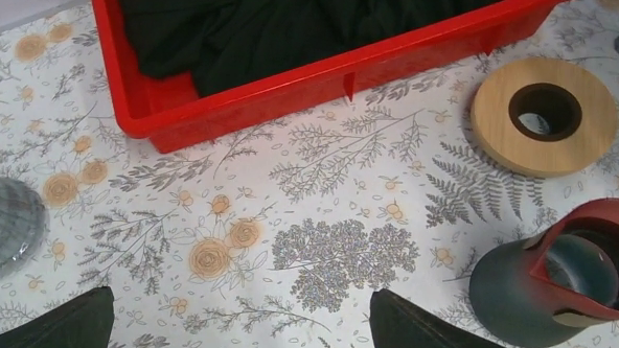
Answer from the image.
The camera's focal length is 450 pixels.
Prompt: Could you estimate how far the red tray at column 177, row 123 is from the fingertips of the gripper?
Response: 0.283 m

